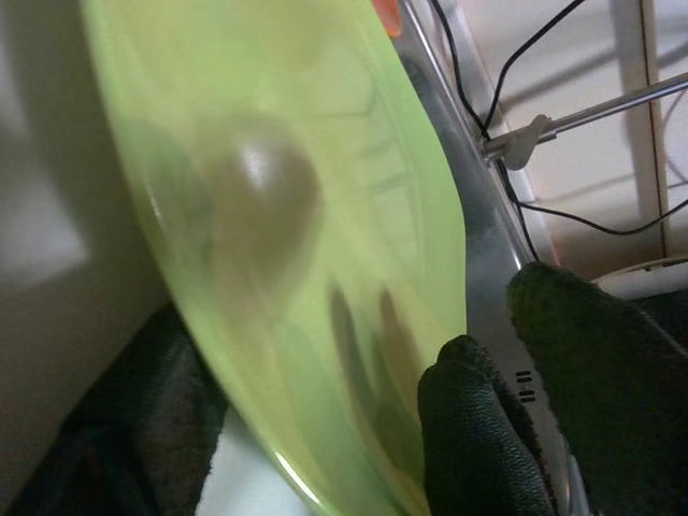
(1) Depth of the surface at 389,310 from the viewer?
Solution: 7 inches
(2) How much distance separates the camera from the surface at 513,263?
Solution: 24 inches
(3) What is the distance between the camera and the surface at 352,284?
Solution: 6 inches
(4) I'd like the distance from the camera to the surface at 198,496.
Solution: 3 inches
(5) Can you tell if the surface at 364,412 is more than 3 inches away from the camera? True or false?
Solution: true
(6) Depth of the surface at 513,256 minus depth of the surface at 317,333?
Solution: 20 inches
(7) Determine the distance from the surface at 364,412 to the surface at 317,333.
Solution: 1 inch
